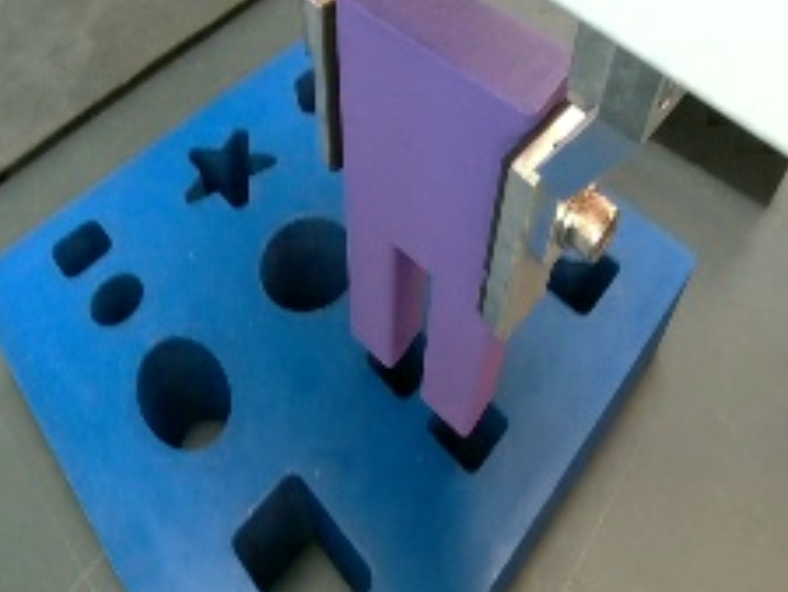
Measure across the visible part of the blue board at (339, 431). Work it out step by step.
Real span ~ 23.5 cm
Edges: (30, 239), (523, 546)
Apparent span = sqrt((523 - 30)**2 + (546 - 239)**2) = 581 px
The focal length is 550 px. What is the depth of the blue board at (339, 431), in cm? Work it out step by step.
Depth = focal length * real span / apparent span = 550 * 23.5 / 581 = 22.2 cm
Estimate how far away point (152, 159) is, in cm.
27.5
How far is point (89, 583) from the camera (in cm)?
22.7
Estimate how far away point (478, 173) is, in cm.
14.1
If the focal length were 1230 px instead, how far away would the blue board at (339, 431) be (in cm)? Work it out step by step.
Depth = focal length * real span / apparent span = 1230 * 23.5 / 581 = 49.8 cm
